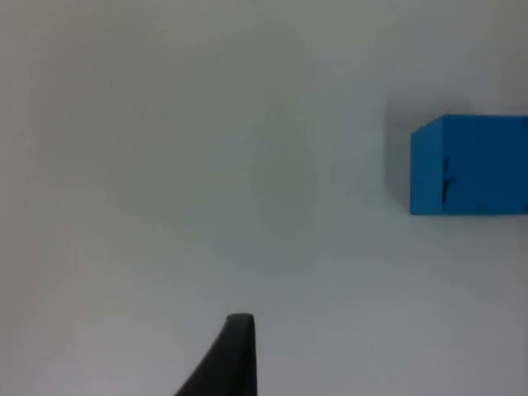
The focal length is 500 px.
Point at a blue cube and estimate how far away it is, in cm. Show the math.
Position in the image: (468, 158)
Opposite edges: (469, 115), (469, 214)
Span in pixels = 214 - 115 = 99 px
Actual span ≈ 5.0 cm
Depth = focal length · actual span / span in pixels = 500 · 5.0 / 99 = 25.3 cm
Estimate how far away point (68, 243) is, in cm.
30.1
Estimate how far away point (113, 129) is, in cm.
30.6
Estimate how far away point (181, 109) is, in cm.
30.7
